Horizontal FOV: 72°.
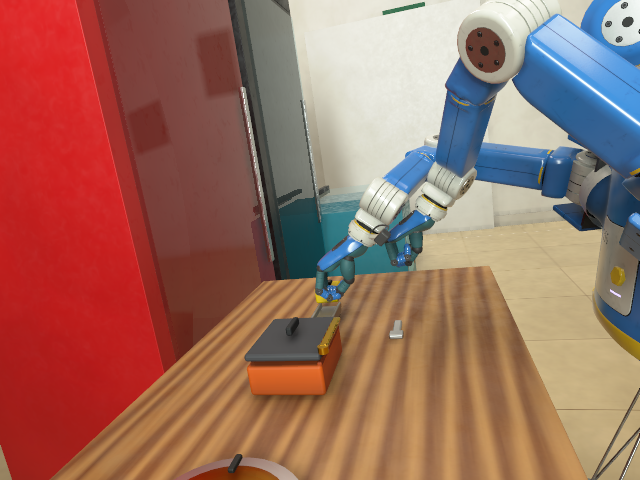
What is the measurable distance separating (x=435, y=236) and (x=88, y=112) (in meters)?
4.24

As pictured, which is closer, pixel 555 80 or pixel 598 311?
pixel 555 80

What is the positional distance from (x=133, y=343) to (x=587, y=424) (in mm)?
1604

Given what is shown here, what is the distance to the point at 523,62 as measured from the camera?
53.3 cm

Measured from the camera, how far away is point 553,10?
531 mm

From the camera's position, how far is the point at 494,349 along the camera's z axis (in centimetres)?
71.1

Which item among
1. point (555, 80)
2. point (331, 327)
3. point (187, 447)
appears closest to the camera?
point (555, 80)

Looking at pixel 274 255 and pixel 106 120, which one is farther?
pixel 274 255

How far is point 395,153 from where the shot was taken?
4.86 m

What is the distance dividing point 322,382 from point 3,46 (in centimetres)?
103.8

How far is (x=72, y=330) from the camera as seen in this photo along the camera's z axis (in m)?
1.16

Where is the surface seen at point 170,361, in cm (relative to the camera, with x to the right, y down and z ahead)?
(-39.0, 31.7, 115.2)

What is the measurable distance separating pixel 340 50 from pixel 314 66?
325 mm

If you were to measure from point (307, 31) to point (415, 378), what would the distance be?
16.064ft

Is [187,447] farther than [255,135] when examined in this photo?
No

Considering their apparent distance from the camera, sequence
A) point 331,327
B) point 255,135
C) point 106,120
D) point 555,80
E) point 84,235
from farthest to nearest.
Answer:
point 255,135
point 84,235
point 106,120
point 331,327
point 555,80

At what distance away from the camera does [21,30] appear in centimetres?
98.7

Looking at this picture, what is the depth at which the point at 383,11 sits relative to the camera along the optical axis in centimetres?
457.7

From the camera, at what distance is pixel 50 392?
122.8cm

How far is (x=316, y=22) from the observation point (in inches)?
189.70

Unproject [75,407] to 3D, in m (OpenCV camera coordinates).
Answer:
(-0.675, 0.462, 1.220)

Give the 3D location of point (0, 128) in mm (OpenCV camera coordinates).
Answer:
(-767, -268, 1061)

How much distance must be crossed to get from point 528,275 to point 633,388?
1504 mm
